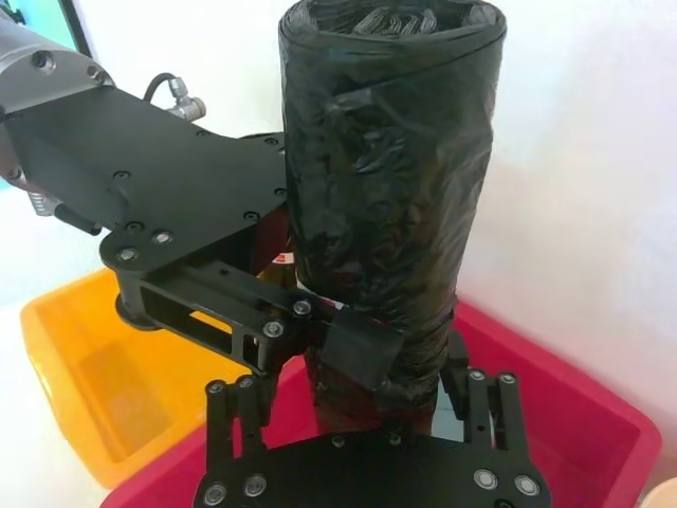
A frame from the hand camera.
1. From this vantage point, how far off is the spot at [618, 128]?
18.4 cm.
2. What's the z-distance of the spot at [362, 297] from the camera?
10.9 cm.
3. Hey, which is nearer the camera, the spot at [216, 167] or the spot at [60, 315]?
The spot at [216, 167].
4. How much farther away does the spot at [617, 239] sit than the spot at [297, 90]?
12.5 cm.
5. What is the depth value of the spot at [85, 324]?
33.7 cm.
